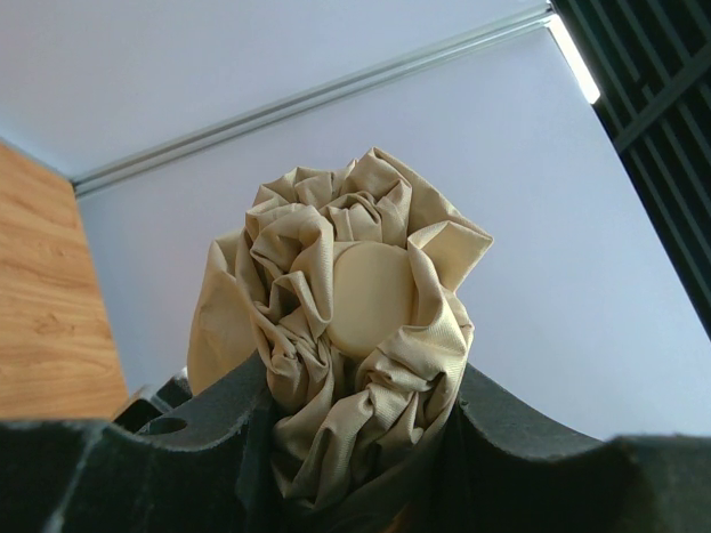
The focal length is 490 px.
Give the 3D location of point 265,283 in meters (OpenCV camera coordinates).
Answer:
(-0.018, 0.004, 0.101)

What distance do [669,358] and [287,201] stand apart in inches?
35.75

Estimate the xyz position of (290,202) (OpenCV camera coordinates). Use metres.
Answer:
(-0.014, -0.014, 0.109)

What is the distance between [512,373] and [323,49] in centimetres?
63.3

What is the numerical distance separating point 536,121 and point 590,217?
203 millimetres

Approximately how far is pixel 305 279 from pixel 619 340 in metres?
0.871

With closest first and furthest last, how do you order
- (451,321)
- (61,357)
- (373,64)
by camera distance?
(451,321), (61,357), (373,64)

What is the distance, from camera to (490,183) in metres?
0.891

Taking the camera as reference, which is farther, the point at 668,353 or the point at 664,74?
the point at 664,74

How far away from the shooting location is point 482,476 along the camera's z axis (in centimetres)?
6.5

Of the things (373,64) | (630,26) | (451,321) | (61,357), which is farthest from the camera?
(630,26)

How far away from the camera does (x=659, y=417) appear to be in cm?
79.6

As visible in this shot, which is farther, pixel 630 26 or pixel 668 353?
pixel 630 26

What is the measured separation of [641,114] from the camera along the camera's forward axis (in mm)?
2846

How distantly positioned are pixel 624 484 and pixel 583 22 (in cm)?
389.0

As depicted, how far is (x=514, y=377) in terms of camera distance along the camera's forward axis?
2.702ft

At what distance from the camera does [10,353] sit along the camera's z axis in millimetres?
573

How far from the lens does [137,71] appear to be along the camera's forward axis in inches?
28.53

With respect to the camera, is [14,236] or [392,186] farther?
[14,236]

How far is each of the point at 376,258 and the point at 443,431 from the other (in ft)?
0.114

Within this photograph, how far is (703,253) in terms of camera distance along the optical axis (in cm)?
256.3

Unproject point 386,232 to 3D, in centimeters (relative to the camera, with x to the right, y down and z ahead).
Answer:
(0.6, -0.7, 10.2)

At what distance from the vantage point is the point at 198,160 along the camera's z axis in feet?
3.081
